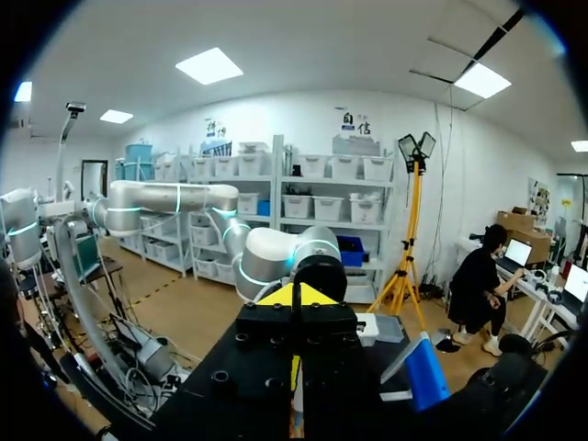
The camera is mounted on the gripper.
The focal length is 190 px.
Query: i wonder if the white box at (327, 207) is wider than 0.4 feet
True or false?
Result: True.
